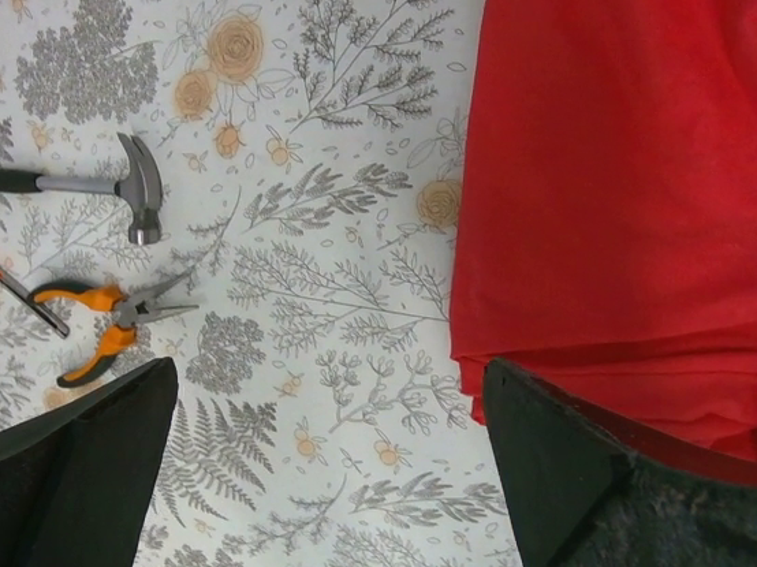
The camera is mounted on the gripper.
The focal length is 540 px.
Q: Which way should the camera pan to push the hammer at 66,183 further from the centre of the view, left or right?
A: right
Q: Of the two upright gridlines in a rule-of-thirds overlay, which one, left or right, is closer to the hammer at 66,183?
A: left
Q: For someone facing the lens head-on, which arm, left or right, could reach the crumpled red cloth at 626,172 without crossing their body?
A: left
